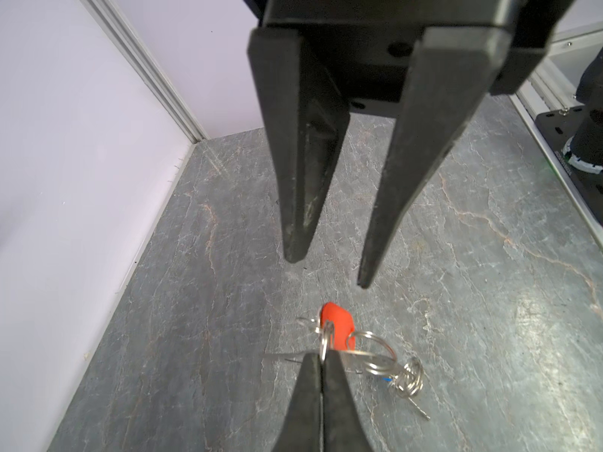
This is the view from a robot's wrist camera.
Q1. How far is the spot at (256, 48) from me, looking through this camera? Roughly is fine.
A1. From where the picture was taken, the spot at (256, 48) is about 3 in away.

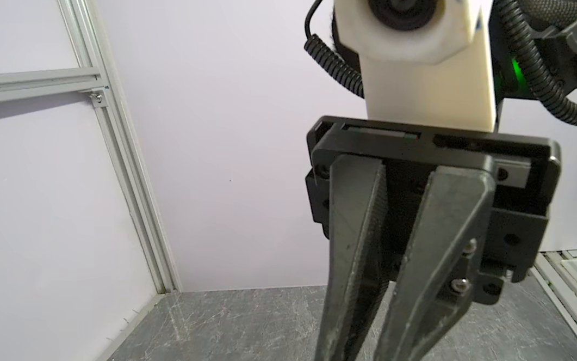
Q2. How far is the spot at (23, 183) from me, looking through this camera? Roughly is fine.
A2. From where the picture was taken, the spot at (23, 183) is about 23 in away.

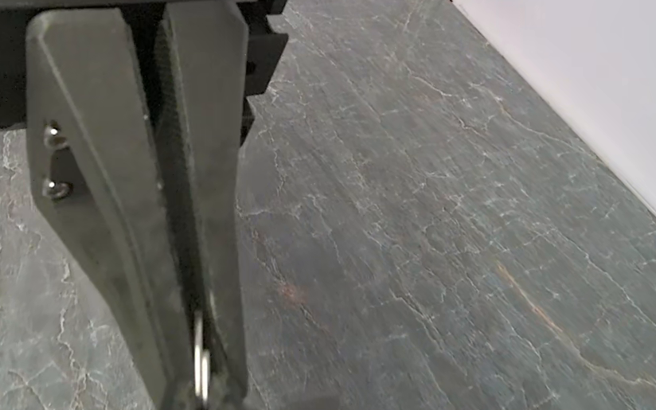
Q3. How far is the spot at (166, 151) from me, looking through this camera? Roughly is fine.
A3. From where the picture was taken, the spot at (166, 151) is about 4 in away.

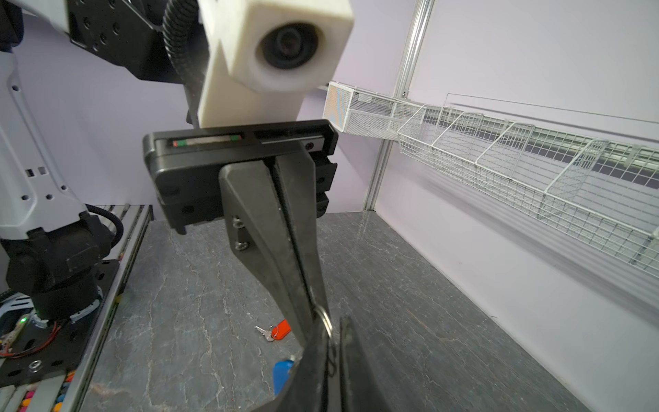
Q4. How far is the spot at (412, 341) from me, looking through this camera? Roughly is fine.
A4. From where the picture was taken, the spot at (412, 341) is about 17 in away.

